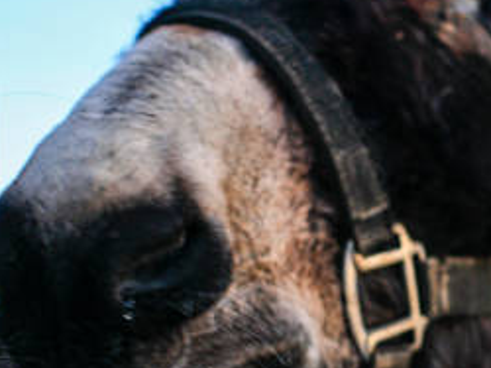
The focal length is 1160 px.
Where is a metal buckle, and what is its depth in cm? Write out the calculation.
Position in the image: (411, 288)
Opposite edges: (370, 357), (393, 225)
Span in pixels = √((393 - 370)² + (357 - 225)²) = 134 px
Physical span ≈ 5.5 cm
Distance from the camera = focal length · physical span / span in pixels = 1160 · 5.5 / 134 = 47.6 cm
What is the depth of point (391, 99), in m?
0.51
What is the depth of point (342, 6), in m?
0.52
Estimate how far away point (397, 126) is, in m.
0.51
